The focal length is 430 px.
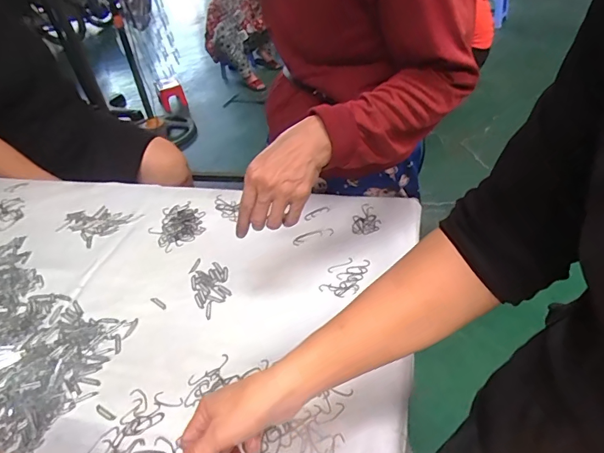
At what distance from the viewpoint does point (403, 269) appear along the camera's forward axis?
365 mm

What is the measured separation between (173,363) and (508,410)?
1.239 ft

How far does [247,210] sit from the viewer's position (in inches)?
19.51

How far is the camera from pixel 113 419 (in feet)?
1.61

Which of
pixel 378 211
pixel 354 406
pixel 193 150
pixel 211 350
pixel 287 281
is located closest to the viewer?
pixel 354 406

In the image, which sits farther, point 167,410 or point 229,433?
point 167,410

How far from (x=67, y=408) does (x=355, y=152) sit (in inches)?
17.78

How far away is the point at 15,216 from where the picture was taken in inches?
32.91

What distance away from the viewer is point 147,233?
2.448 ft

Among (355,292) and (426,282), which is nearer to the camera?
(426,282)

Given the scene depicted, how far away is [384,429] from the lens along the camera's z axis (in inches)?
17.22

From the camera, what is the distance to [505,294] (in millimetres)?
348

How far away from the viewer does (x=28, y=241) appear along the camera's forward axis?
0.77 metres

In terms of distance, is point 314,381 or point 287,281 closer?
point 314,381

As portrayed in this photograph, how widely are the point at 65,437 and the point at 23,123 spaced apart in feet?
3.65

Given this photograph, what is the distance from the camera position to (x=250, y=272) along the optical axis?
643 mm

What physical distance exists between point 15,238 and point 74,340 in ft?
1.03

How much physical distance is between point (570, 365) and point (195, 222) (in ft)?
1.95

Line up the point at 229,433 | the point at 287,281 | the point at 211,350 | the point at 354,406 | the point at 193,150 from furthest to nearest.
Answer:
the point at 193,150 → the point at 287,281 → the point at 211,350 → the point at 354,406 → the point at 229,433

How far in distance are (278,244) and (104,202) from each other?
0.38m

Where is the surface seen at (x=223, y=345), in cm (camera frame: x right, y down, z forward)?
(-10.0, 15.1, 54.7)

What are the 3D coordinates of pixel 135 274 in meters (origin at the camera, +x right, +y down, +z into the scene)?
(-0.259, 0.075, 0.675)

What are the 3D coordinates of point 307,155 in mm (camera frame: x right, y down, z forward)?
(6, -79, 480)
